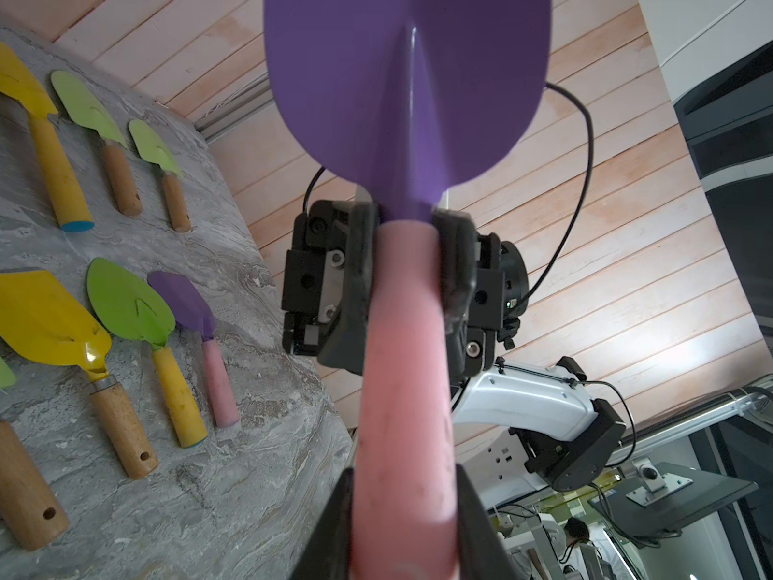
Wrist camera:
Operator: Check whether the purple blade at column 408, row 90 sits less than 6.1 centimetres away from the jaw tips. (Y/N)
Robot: N.
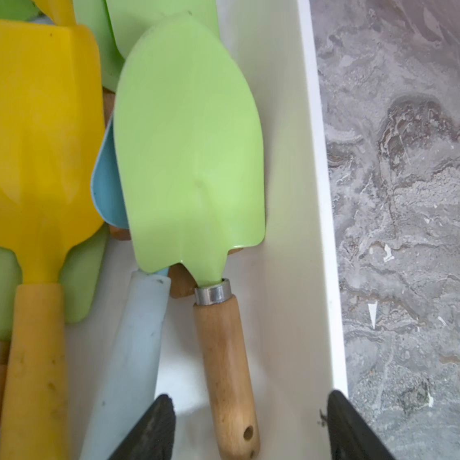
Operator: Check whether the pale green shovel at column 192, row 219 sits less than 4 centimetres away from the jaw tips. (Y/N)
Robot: N.
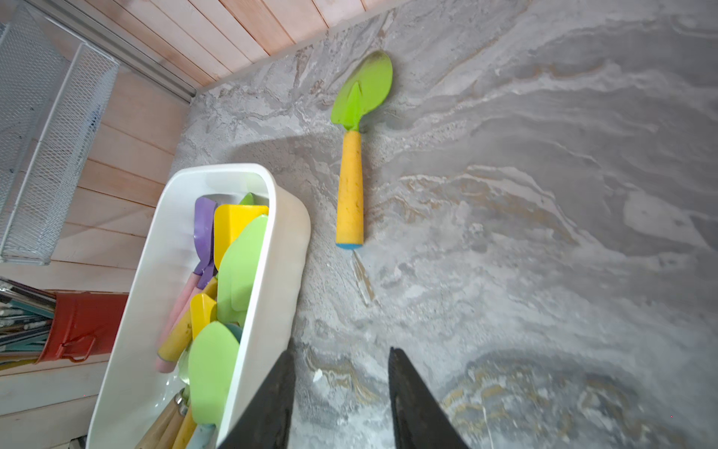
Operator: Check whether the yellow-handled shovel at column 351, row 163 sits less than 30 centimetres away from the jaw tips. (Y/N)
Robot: Y.
